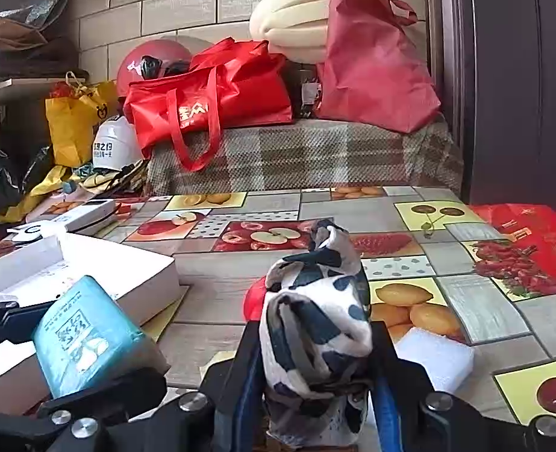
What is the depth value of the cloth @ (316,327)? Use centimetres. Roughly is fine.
9 cm
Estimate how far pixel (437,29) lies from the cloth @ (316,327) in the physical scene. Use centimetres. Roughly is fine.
98 cm
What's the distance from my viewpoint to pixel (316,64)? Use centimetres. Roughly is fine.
89 cm
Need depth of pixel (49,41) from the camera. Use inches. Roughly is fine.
39 in
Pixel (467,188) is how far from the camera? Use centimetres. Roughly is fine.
76 cm
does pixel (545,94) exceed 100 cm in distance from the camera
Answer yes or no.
No
